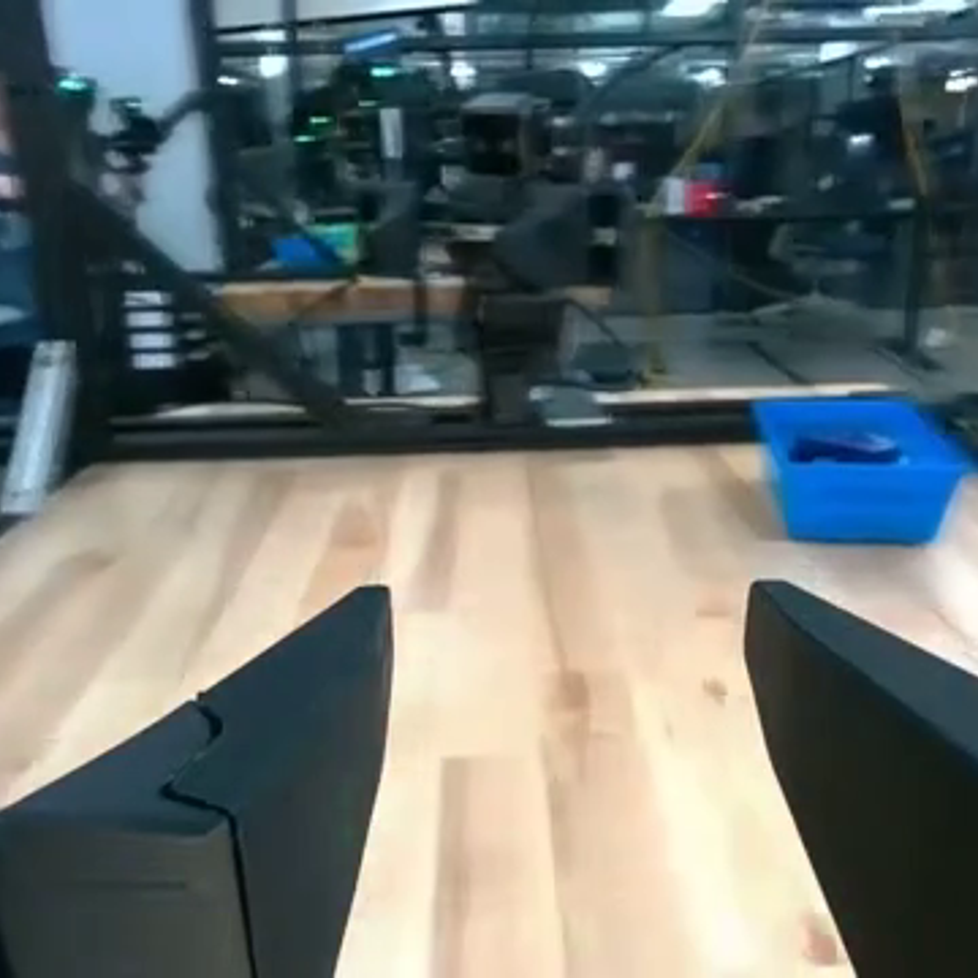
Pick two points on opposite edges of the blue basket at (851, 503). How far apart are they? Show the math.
True span ≈ 11.9 cm
Opposite edges: (770, 467), (966, 473)
Span in pixels = √((966 − 770)² + (473 − 467)²) = 196 px
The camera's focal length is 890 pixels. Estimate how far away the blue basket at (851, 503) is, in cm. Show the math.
Depth = focal length × true span / span in pixels = 890 × 11.9 / 196 = 54.0 cm
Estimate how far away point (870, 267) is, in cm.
432.4
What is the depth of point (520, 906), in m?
0.31
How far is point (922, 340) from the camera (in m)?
4.41
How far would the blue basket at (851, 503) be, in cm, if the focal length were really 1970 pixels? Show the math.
Depth = focal length × true span / span in pixels = 1970 × 11.9 / 196 = 119.6 cm
